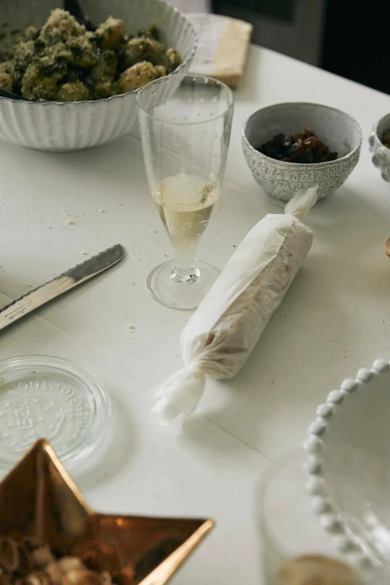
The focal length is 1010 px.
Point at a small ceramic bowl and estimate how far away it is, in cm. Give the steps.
Location: (297, 172)
Edges: (243, 148), (360, 145)
Size in pixels = √((360 − 243)² + (148 − 145)²) = 117 px
True size ≈ 9.6 cm
Depth = focal length × true size ÷ size in pixels = 1010 × 9.6 ÷ 117 = 82.9 cm
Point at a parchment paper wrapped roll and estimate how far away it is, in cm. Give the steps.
Location: (239, 306)
Edges: (164, 420), (316, 185)
Size in pixels = √((316 − 164)² + (420 − 185)²) = 280 px
True size ≈ 18.6 cm
Depth = focal length × true size ÷ size in pixels = 1010 × 18.6 ÷ 280 = 67.1 cm
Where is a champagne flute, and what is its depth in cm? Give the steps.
Location: (184, 175)
Edges: (182, 308), (186, 75)
Size in pixels = √((186 − 182)² + (308 − 75)²) = 233 px
True size ≈ 16.3 cm
Depth = focal length × true size ÷ size in pixels = 1010 × 16.3 ÷ 233 = 70.7 cm
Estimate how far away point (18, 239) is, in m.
0.779
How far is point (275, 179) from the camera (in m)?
0.796
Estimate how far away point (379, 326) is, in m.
0.711
